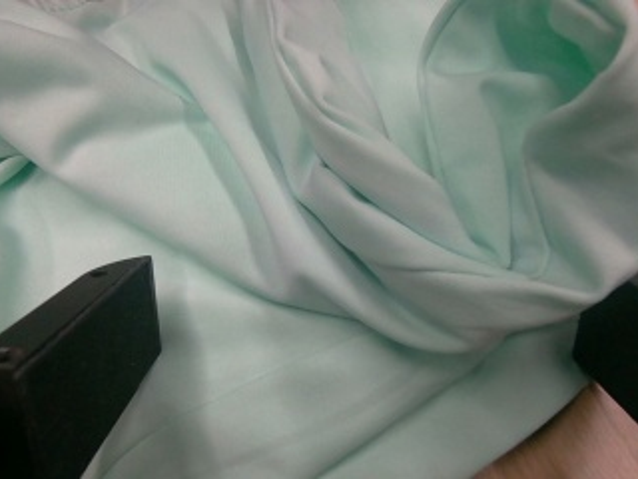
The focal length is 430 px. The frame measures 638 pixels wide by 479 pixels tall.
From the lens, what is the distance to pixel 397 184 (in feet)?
0.310

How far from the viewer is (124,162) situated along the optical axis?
103 mm

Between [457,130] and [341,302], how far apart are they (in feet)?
0.169

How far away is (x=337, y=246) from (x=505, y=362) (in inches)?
1.55

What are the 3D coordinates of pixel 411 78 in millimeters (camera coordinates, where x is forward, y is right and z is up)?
(117, 25, 43)

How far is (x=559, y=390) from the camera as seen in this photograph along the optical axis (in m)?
0.078

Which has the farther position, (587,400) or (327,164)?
(327,164)

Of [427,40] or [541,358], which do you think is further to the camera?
[427,40]

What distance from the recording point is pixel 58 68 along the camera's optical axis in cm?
11.2

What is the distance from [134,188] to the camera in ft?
0.326

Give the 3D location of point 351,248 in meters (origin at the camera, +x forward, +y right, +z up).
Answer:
(0.090, 0.007, -0.002)

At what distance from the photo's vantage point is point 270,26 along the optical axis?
0.400 feet

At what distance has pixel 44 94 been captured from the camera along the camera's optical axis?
11.0 centimetres

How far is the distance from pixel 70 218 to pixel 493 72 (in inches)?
4.29

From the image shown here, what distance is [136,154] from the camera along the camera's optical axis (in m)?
0.104

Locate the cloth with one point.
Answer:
(457, 200)

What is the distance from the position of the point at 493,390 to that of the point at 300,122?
2.79 inches

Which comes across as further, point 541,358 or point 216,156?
point 216,156
